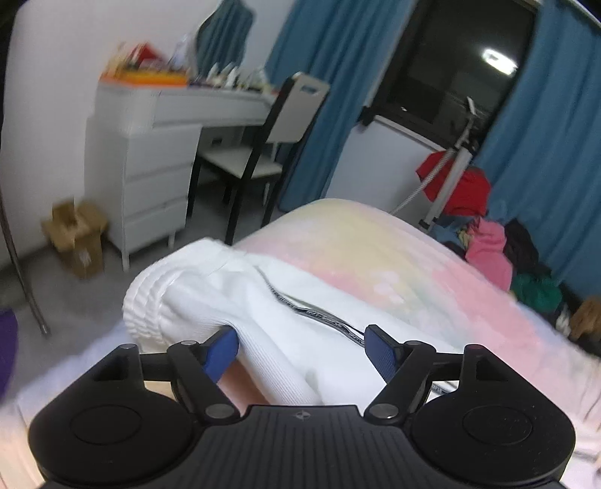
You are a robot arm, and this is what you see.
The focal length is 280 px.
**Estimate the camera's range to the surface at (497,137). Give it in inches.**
It's roughly 48.8 inches from the lens.

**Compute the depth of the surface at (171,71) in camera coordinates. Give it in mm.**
About 865 millimetres from the camera.

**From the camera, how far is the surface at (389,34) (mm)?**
It's about 1295 millimetres away.

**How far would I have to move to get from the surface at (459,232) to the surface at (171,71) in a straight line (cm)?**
roughly 167.2 centimetres

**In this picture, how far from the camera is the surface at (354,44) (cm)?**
Around 140.5 centimetres.

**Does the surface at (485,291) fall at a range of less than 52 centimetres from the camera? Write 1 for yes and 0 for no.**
0

